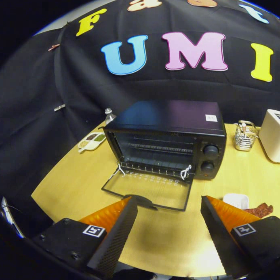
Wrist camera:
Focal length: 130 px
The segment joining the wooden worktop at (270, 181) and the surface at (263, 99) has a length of 0.59 m.
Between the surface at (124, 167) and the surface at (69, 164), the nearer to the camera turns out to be the surface at (124, 167).
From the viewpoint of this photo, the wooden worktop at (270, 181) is 0.25 m away.
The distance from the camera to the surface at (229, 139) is 0.48 m.
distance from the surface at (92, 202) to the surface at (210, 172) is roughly 0.39 m
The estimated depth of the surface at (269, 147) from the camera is 0.32 m.
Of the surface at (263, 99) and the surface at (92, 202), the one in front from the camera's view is the surface at (92, 202).
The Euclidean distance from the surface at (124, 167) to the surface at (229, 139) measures 0.45 m.
